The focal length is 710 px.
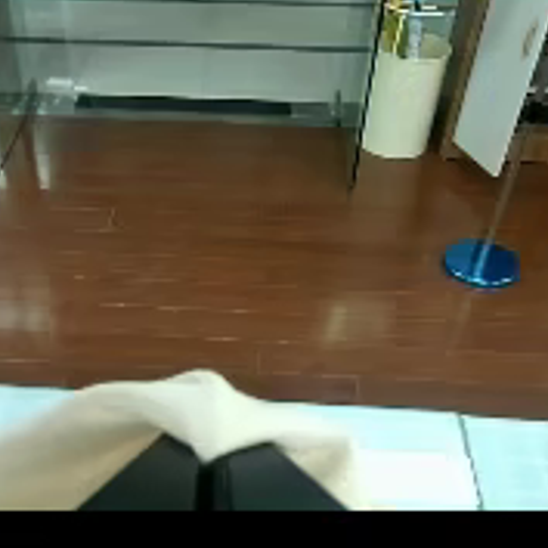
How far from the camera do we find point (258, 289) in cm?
119.2

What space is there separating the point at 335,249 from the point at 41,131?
0.724m

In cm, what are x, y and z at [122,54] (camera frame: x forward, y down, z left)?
(146.6, -45.9, 31.6)

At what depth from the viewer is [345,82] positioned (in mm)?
1483

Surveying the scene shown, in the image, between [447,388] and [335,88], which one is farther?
[335,88]

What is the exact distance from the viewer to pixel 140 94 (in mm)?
1524

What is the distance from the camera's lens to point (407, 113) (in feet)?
4.639

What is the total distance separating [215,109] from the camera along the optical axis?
1.542 metres

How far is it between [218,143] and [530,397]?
0.820m

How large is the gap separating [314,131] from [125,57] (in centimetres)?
43.5

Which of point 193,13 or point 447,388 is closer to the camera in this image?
point 447,388

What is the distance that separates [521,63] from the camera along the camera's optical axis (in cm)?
117.8

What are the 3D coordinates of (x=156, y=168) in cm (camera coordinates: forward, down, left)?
(145.0, -21.7, 24.2)

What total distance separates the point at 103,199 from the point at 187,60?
0.352 meters

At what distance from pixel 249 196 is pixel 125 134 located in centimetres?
35.0

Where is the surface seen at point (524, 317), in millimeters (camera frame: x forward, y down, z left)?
(1180, 70, -398)

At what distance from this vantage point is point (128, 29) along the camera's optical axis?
143.2 cm

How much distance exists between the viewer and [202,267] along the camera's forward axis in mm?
1228

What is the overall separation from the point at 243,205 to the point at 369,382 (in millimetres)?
470

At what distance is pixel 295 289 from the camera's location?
1196mm
